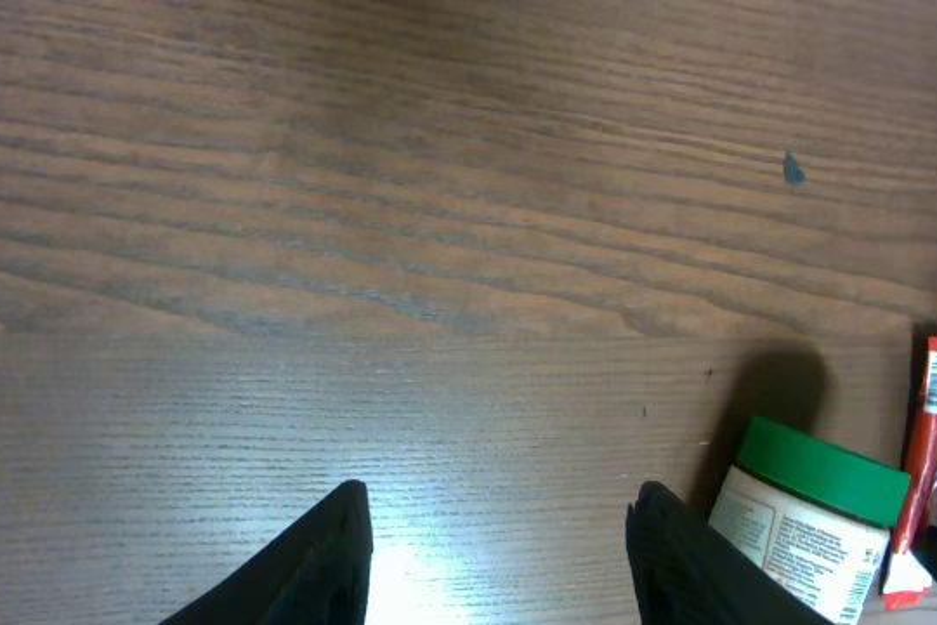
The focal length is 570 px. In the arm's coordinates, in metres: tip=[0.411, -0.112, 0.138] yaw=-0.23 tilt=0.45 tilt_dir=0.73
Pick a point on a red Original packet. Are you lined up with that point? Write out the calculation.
Red Original packet: at (936, 426)
Where the gripper would land: (398, 361)
Gap right in the image ≈ 0.284 m
Gap up in the image ≈ -0.045 m
Image right, in the arm's axes = (cos(yaw), sin(yaw)) = (cos(-0.23), sin(-0.23)) = (0.974, -0.228)
Image up, in the arm's axes = (-sin(yaw), cos(yaw)) = (0.228, 0.974)
Move = gap right * image right + gap up * image up = 0.284 * (0.974, -0.228) + (-0.045) * (0.228, 0.974) = (0.266, -0.109) m
Target = tip + move = (0.411, -0.112) + (0.266, -0.109) = (0.677, -0.221) m
Length of the move = sqrt(0.266^2 + (-0.109)^2) = 0.287 m
Lined up (within 0.02 m)? 0.287 >= 0.02, so no
